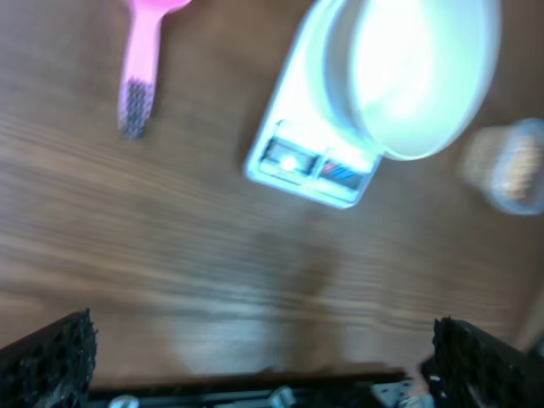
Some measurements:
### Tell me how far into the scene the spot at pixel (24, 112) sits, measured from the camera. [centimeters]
26.7

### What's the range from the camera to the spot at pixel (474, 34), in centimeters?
33.7

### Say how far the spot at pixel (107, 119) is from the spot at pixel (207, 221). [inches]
5.2

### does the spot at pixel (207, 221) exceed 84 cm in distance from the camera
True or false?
False.

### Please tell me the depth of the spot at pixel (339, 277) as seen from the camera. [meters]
0.488

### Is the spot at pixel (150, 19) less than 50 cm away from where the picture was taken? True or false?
True.

